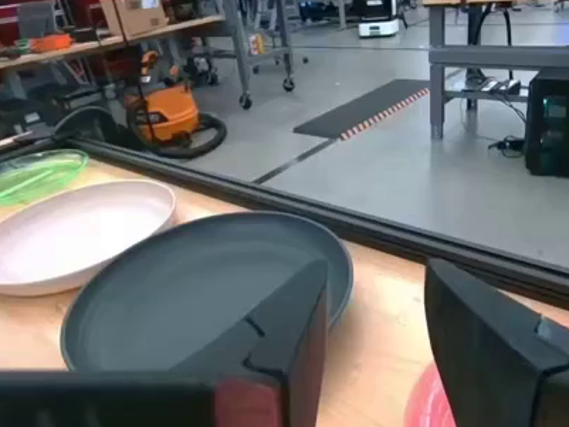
Question: Along the approach direction, how far is the white plate @ (46, 250) past the fingertips, in m?
Answer: 0.298 meters.

Question: Is the white plate @ (46, 250) left or right of the gripper, and by how much, in m?
Answer: 0.285 meters left.

Question: lateral offset of the black plate @ (190, 280) from the gripper fingers, in m?
Answer: 0.121 meters left.

Question: Does the hand have to go higher or lower in its camera image to point at the black plate @ (190, 280)?
Answer: Down.

Question: Question for the scene: gripper goes 0.34 meters ahead in its facing direction — is the black plate @ (190, 280) still beyond it? Reply YES or NO.
Answer: NO.

